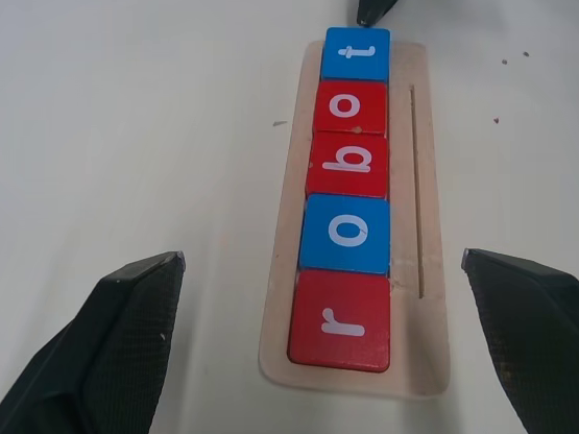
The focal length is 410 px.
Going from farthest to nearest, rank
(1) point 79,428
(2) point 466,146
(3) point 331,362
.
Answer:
(2) point 466,146 > (3) point 331,362 > (1) point 79,428

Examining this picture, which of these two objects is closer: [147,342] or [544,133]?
[147,342]

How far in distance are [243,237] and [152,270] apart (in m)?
0.06

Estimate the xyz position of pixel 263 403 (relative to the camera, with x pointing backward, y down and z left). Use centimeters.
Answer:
(-11.7, 5.4, 0.8)

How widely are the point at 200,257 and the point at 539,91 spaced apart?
0.519 ft

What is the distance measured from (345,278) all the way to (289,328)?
0.074 feet

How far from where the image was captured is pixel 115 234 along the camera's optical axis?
0.15m

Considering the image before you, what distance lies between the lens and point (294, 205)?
0.477ft

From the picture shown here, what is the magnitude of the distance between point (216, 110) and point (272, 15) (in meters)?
0.07

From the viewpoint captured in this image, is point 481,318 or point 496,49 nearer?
point 481,318

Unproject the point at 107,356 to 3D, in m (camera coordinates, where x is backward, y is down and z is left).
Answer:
(-0.065, 0.022, 0.029)

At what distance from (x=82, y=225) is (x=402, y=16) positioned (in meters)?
0.18

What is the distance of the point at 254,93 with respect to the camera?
0.603ft

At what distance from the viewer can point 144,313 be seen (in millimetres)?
78

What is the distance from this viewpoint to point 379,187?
0.461 ft

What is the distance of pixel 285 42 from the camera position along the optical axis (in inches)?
7.89

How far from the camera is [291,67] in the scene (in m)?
0.19

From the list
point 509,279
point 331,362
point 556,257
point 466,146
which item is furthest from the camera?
point 466,146

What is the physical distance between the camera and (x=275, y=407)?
0.12m

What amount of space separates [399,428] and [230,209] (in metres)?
0.09

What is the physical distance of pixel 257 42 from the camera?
0.20 m

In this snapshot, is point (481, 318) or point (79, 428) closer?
point (79, 428)

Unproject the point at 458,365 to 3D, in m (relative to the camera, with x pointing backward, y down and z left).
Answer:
(-0.118, 0.044, -0.050)
